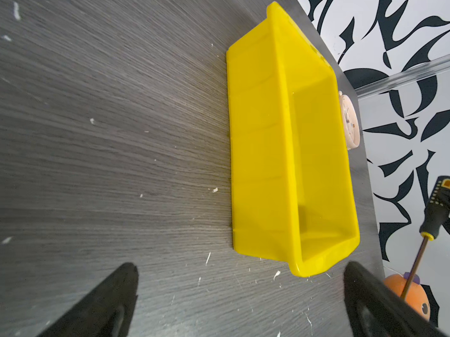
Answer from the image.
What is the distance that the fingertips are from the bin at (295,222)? Something like 0.090m.
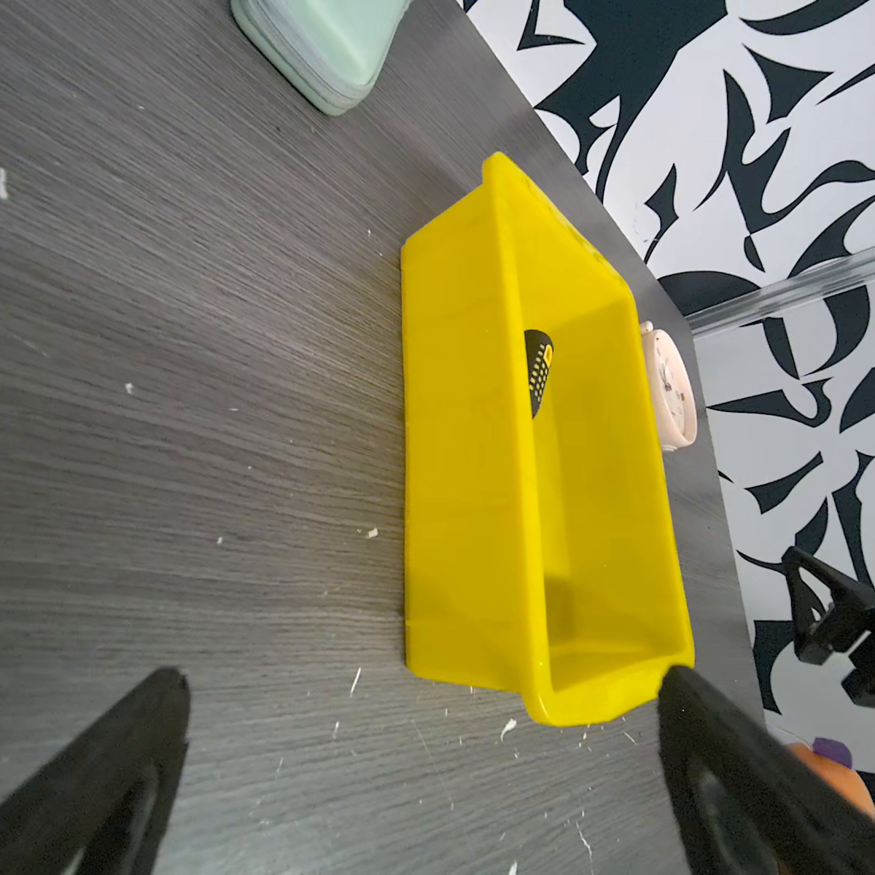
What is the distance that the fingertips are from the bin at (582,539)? Something like 0.265m.
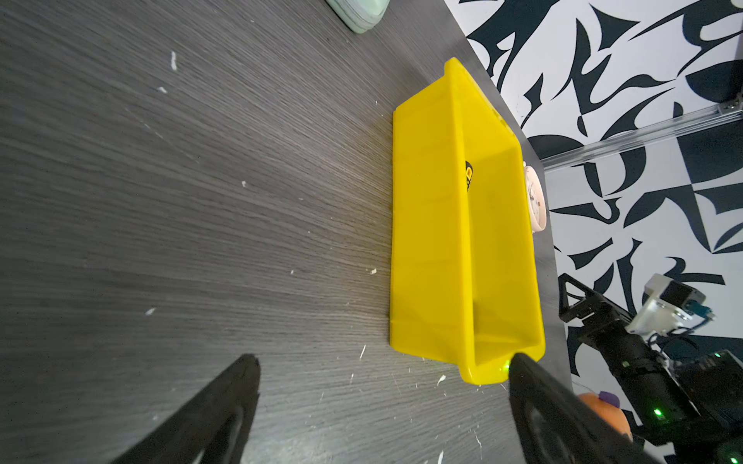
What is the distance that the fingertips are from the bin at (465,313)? Something like 0.096m.
